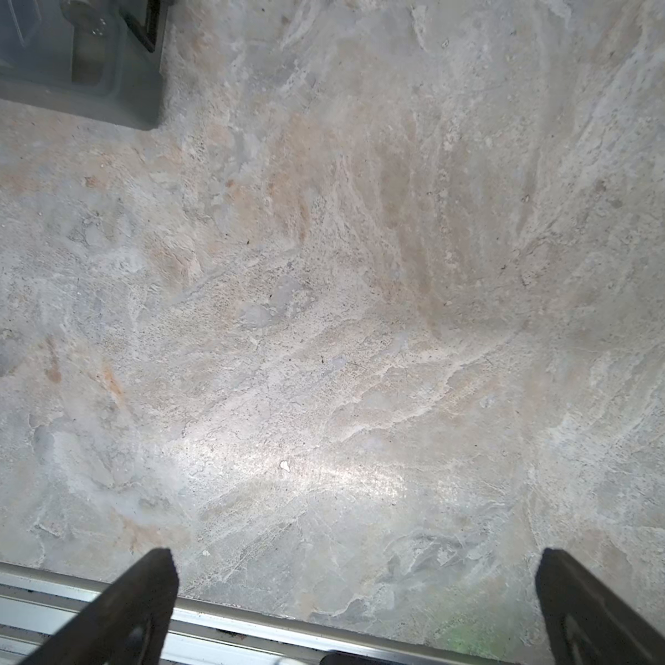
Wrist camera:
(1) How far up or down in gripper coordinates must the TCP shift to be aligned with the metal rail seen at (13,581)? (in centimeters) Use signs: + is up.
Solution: -17.2
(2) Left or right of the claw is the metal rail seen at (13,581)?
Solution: left
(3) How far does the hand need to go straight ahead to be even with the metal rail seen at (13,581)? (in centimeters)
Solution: 11.6
